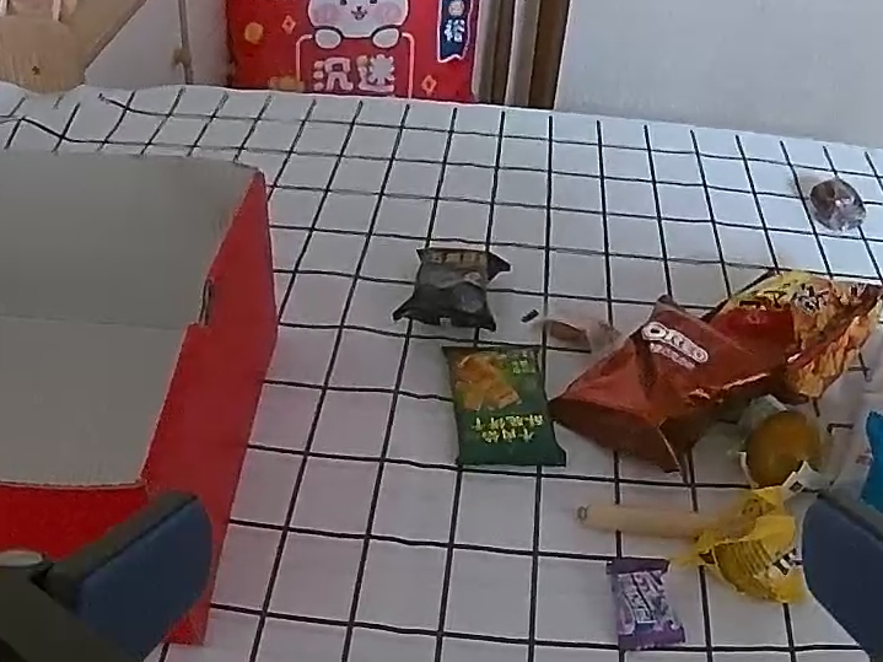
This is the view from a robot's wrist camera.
(1) In a swap of the black packet at [452, 288] and the yellow packet at [753, 543], is the black packet at [452, 288]'s trip across the image toward the right or left?
Solution: Right
(2) Hit the orange popcorn bag at [808, 322] from its left side, as seen in the image: would it move toward the picture's middle?
Solution: No
(3) If a visual-servo error is the purple candy at [645, 604]'s pixel position minus the black packet at [452, 288]'s, does the x part of that error point right or left?
Solution: Right
(4) If a robot asked for the item further right, in the camera's view, chose wrongly, which did it take, the yellow packet at [753, 543] or the green packet at [501, 404]?
Solution: The green packet
